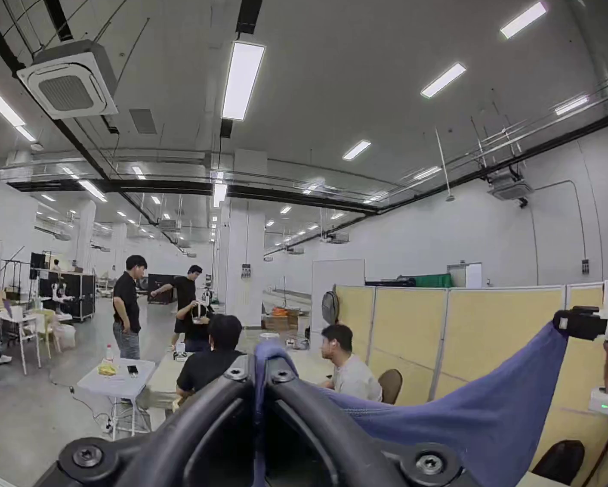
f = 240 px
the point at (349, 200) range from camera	26ft
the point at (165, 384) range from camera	5ft
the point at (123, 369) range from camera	4ft
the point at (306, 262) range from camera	27ft
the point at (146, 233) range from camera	22ft
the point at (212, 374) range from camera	4ft
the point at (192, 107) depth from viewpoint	15ft
